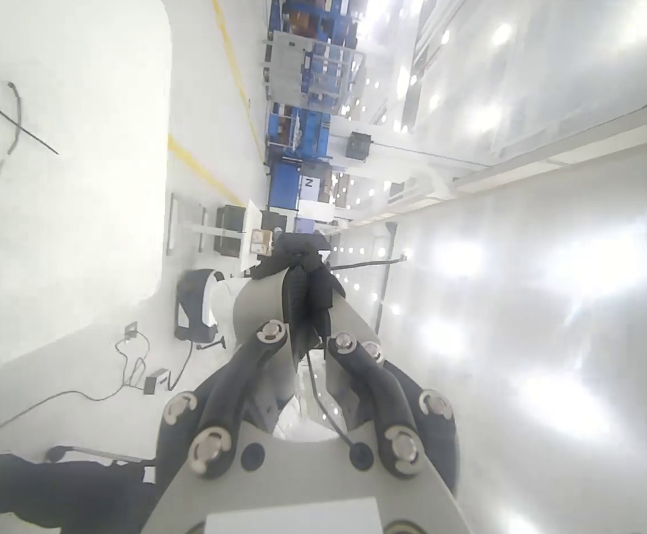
Prompt: Pixel (204, 270) vs pixel (464, 390): is the first one farther from the camera? Write 1 for yes and 0 for no.
Response: 0

Prompt: Pixel (15, 251) vs pixel (561, 320): is the first one farther from the camera? Write 1 for yes and 0 for no.
Response: 0

Prompt: Pixel (223, 102) vs pixel (441, 202): is the first one farther from the camera? Write 1 for yes and 0 for no.
Response: 0

Prompt: Please report the distance between the lens and pixel (400, 39). (Unit: m)
Response: 5.24 m from the camera.

Prompt: Please compute the straight-line distance between pixel (400, 39) and pixel (561, 320). (Unit: m)
Response: That's roughly 5.76 m.

